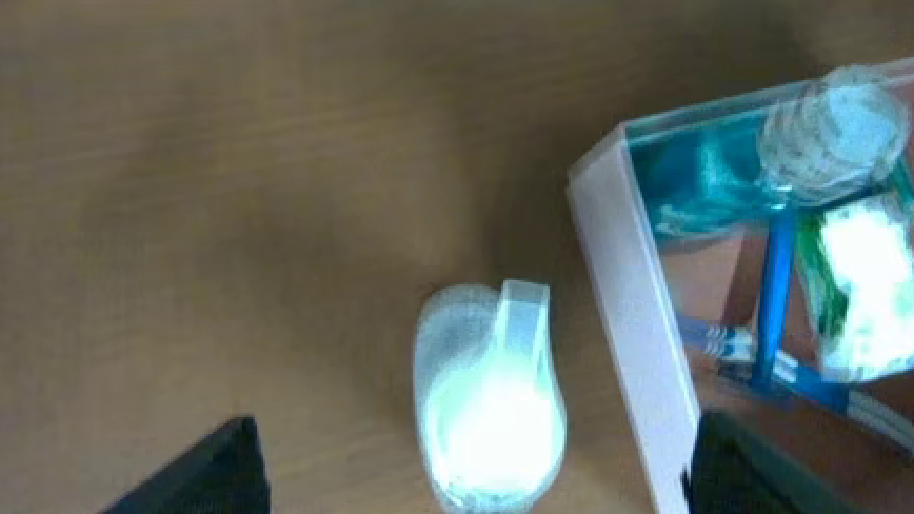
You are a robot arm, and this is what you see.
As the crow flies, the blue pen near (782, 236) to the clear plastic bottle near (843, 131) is 17.7 cm.
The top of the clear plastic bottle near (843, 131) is 17.8 cm above the table.
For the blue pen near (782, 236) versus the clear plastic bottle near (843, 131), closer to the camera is the clear plastic bottle.
